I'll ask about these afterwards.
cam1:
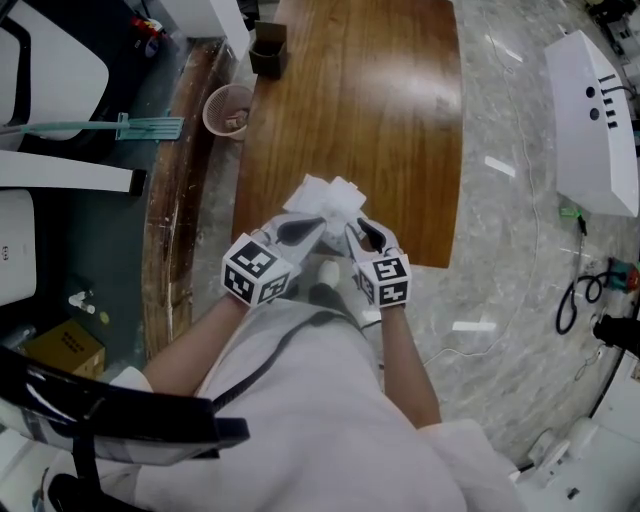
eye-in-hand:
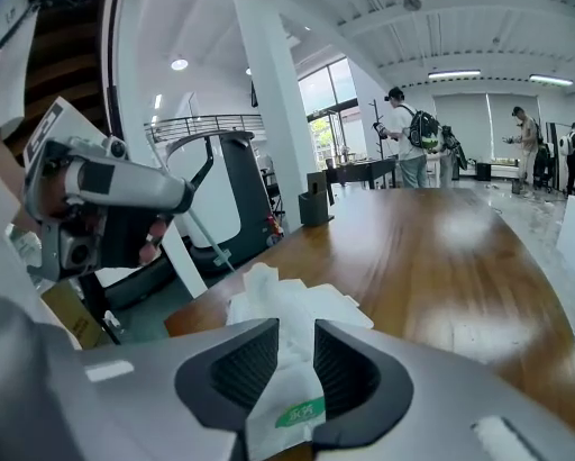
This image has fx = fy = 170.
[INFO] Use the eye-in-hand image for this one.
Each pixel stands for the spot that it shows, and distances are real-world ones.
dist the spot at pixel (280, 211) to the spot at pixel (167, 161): 1.5 m
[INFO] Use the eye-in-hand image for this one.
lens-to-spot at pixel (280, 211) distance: 2.3 m
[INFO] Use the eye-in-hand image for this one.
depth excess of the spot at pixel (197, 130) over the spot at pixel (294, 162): 4.2 m
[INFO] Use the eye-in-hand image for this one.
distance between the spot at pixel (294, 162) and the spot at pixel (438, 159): 2.8 m
